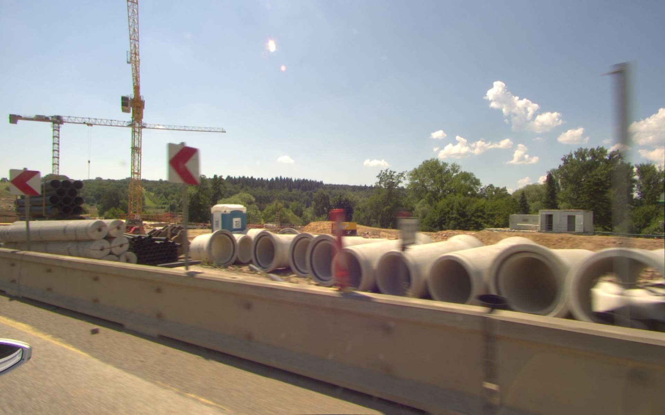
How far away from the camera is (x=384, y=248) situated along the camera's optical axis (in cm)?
825

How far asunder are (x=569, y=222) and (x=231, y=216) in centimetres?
4563

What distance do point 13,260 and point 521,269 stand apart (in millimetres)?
9724

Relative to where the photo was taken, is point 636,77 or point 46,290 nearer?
point 636,77

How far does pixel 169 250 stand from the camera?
10017 millimetres

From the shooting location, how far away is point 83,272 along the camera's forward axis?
5.18m

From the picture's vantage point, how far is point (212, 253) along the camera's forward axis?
11.9 meters

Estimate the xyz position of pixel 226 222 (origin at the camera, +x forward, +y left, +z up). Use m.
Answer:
(14.35, 4.48, -0.34)

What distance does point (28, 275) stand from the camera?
20.3 feet

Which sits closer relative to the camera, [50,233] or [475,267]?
[475,267]

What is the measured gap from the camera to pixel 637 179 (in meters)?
2.18

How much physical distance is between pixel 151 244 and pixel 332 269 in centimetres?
516

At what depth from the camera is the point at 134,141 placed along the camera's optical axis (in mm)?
77665

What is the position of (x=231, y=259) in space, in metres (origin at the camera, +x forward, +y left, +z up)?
(12.64, 3.79, -1.62)

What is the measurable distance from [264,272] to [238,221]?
20.1 feet

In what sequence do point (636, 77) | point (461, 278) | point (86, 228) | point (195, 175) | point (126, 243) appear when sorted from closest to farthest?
point (636, 77)
point (195, 175)
point (461, 278)
point (86, 228)
point (126, 243)

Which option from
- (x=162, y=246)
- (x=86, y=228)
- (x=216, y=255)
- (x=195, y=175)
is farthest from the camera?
(x=216, y=255)

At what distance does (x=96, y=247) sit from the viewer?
8.31 m

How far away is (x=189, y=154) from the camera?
15.2 ft

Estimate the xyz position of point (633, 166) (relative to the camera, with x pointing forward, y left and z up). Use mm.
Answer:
(2175, -1923, 289)

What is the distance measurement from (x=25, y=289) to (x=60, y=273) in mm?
1237

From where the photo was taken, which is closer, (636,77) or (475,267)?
(636,77)

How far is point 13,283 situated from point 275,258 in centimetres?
616
